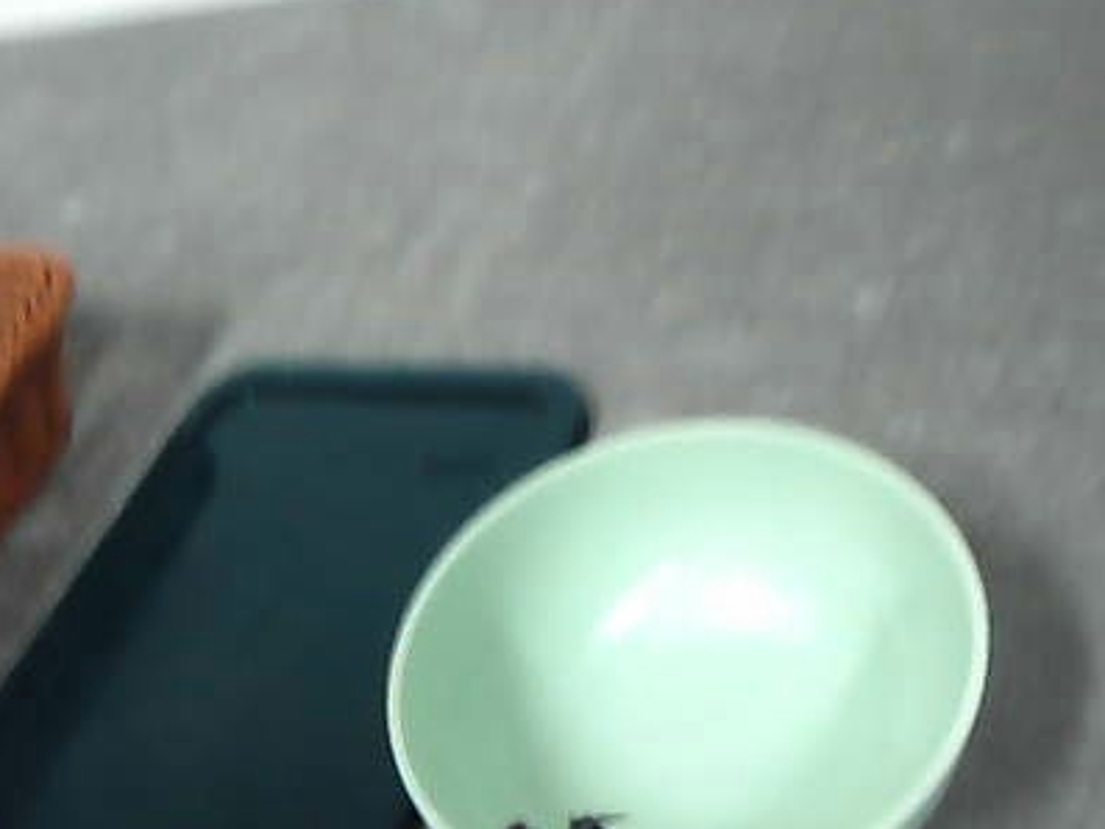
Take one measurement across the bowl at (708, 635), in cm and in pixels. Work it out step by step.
True size: about 13.7 cm
Opposite edges: (401, 626), (974, 713)
Size in pixels = sqrt((974 - 401)^2 + (713 - 626)^2) = 580 px
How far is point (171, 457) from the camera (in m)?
0.46
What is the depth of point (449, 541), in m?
0.40
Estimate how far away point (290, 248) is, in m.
0.54
